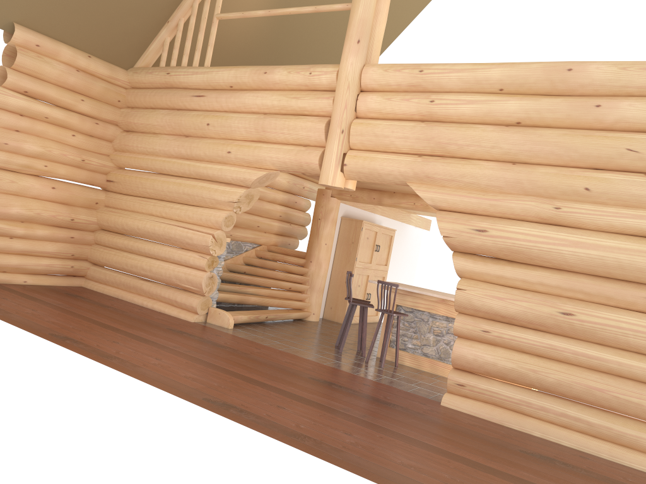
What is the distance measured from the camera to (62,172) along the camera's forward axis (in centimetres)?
1040

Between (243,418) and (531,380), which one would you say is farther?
(531,380)

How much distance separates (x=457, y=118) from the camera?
7.57 metres

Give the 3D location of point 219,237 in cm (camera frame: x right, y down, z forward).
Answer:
(-179, -7, 964)

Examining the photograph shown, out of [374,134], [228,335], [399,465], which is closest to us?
[399,465]

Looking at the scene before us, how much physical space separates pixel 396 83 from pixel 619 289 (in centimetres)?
401

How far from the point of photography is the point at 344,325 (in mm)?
9837

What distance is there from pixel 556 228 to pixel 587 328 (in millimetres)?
1212

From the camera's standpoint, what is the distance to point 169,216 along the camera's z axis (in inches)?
404

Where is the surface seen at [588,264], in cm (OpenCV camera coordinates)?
(304, 26, 641)

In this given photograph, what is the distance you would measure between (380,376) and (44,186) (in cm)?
691

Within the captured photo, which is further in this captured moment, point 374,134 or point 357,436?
point 374,134

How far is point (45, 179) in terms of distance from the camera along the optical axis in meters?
10.3

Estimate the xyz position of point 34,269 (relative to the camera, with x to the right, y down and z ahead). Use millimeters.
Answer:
(-5267, 501, 10210)

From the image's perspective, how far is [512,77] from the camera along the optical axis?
7.14 m

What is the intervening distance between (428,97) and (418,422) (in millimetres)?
4319

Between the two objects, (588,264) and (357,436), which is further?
(588,264)

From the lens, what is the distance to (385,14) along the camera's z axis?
28.5 feet

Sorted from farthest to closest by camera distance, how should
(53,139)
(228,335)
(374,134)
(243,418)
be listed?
(53,139) > (228,335) > (374,134) > (243,418)

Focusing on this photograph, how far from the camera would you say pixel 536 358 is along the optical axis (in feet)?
21.9

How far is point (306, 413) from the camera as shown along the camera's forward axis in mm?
5709

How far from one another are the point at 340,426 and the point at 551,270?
3.24m

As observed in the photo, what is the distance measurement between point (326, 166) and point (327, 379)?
309 centimetres
